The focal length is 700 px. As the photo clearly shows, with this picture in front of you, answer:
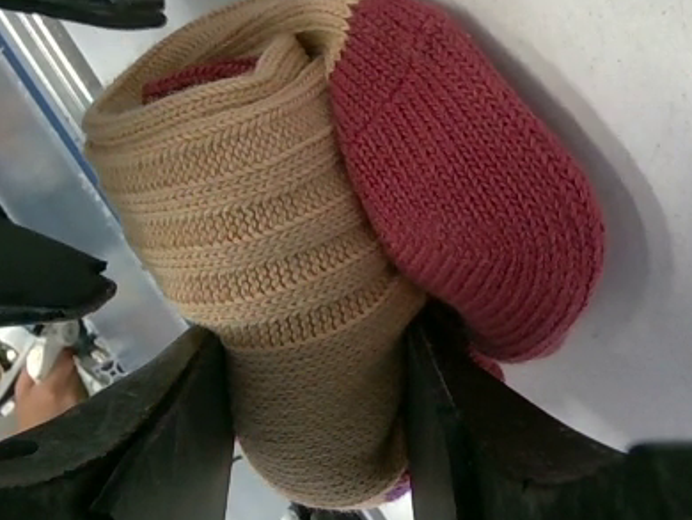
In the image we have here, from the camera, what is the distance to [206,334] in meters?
0.121

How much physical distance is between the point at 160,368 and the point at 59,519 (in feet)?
0.162

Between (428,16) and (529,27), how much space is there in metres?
0.015

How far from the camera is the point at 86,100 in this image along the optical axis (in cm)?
27.1

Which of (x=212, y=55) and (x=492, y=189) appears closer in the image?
(x=492, y=189)

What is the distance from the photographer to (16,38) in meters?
0.296

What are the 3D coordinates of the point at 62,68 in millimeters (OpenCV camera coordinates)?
(-112, -76, 272)

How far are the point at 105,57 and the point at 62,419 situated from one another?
0.180 metres

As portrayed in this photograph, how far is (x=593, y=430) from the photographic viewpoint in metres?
0.146

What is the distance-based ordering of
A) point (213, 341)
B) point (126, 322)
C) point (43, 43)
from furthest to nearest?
point (126, 322)
point (43, 43)
point (213, 341)

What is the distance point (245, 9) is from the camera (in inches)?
4.77

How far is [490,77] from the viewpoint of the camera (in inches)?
3.91

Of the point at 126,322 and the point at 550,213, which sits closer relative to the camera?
the point at 550,213

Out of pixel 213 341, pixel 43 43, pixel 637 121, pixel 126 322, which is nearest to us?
pixel 637 121

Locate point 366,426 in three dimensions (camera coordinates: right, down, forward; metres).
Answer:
(0.004, 0.030, 0.126)

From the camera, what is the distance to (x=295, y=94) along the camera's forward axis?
0.109 meters

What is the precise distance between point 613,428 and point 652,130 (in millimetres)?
71

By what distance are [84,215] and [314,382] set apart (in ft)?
1.041

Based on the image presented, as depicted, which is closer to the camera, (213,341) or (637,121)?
(637,121)

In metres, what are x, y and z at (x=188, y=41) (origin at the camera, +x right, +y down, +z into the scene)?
(-0.028, -0.039, 0.124)

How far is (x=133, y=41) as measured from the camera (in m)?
0.209

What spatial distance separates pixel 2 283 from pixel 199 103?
4.8 cm

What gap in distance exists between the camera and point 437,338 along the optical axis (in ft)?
0.391
